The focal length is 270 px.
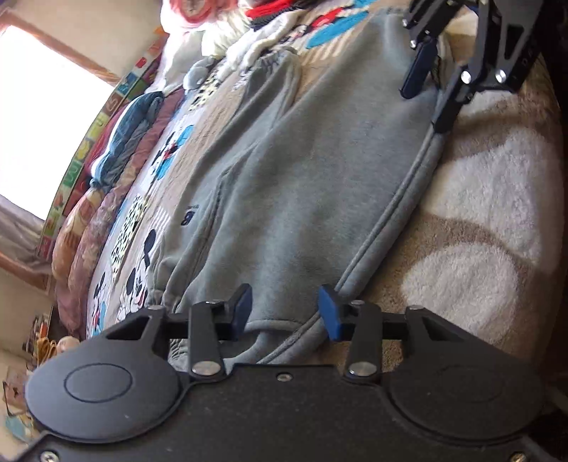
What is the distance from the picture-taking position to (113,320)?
50.5cm

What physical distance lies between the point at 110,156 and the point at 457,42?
137.2 centimetres

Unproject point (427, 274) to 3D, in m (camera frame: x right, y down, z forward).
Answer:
(0.078, 0.024, 0.129)

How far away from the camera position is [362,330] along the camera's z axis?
7.8cm

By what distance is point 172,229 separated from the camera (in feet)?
1.140

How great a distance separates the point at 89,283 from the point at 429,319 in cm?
143.8

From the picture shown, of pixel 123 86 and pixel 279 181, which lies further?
pixel 123 86

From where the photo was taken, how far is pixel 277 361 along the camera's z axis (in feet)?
0.454

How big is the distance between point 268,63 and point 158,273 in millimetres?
372

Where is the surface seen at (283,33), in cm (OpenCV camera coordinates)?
(-0.4, -45.3, 49.3)

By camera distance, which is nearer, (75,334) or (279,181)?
(279,181)

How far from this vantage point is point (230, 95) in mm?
528

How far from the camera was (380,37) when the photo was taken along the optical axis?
225mm

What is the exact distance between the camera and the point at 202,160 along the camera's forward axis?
1.270 ft

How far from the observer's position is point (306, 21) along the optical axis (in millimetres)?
465

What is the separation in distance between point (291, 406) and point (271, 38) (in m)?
0.661

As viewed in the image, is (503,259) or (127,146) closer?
(503,259)

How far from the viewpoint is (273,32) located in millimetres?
533

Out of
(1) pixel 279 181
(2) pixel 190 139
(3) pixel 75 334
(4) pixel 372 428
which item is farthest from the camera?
(3) pixel 75 334

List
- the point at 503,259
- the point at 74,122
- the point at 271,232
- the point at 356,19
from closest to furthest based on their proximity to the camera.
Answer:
the point at 503,259
the point at 271,232
the point at 356,19
the point at 74,122

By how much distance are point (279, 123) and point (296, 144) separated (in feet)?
0.123

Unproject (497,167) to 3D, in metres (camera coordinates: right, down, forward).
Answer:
(0.128, -0.038, 0.118)

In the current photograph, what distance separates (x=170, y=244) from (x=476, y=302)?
33.6 cm
